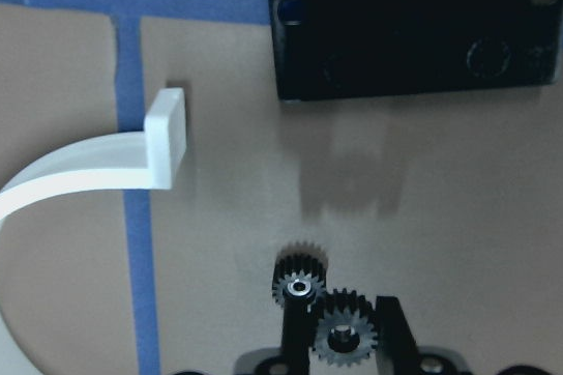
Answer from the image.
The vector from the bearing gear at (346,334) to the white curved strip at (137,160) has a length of 8.6cm.
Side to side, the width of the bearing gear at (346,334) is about 1.7cm.
